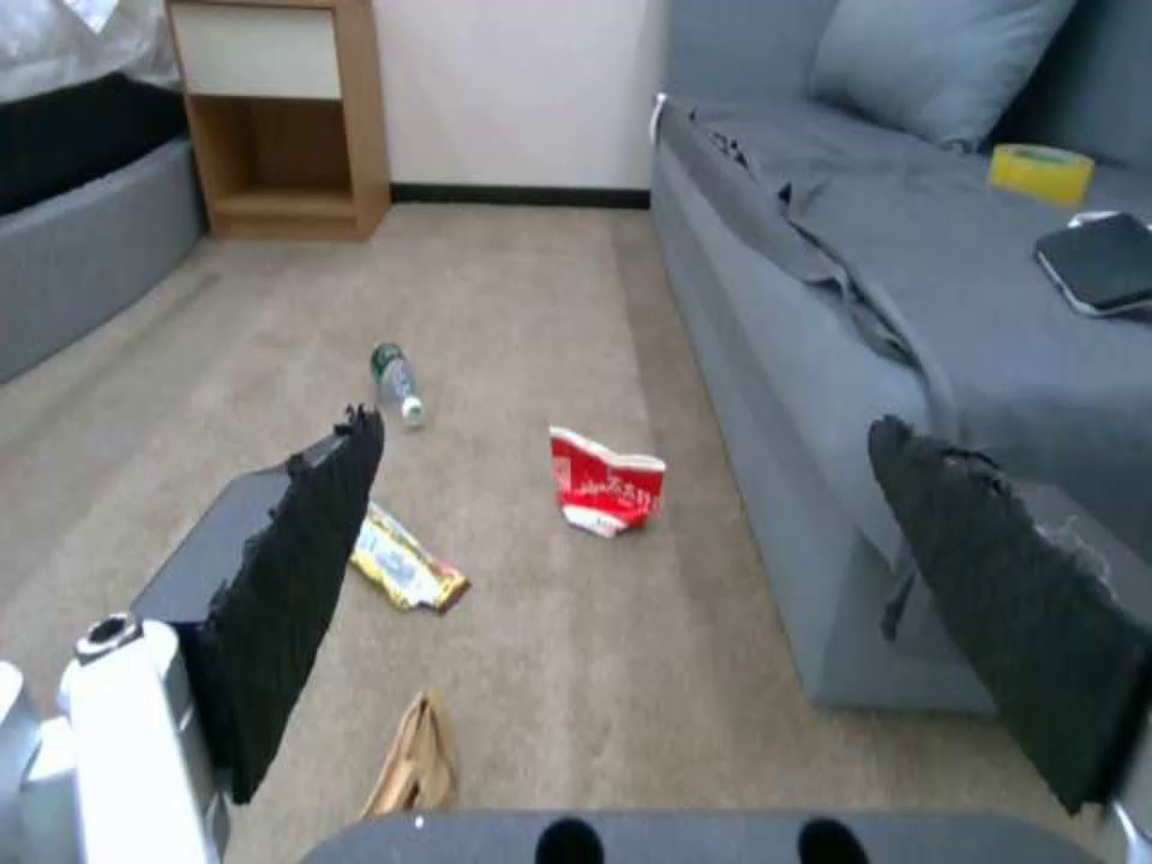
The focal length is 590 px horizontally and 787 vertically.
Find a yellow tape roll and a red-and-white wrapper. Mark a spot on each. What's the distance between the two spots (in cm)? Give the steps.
Yellow tape roll: pixel (1054, 175), depth ≈ 78.2 cm
Red-and-white wrapper: pixel (605, 487), depth ≈ 78.5 cm
Difference across the image ≈ 68.2 cm
Depth difference = 78.5 - 78.2 = 0.3 cm
Total distance = sqrt(difference across the image^2 + depth difference^2) = sqrt(68.2^2 + 0.3^2) = 68.2 cm
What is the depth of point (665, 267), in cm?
144.7
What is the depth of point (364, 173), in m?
1.576
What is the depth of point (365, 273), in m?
1.416
